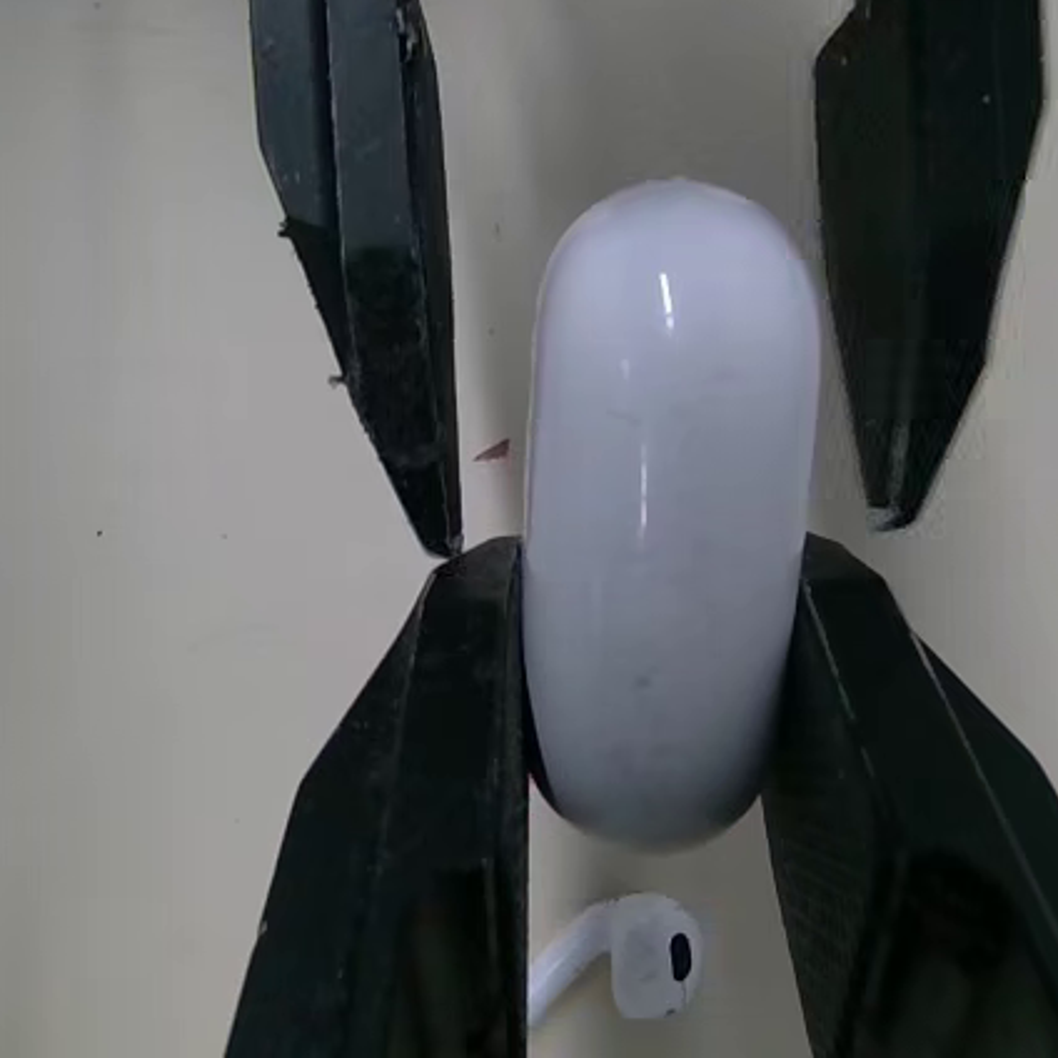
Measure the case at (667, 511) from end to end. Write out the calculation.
True span: about 5.1 cm
Edges: (647, 846), (687, 181)
Span in the image = sqrt((687 - 647)^2 + (846 - 181)^2) = 666 px
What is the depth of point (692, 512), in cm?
6.8
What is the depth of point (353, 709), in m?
0.07
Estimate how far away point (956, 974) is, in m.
0.06
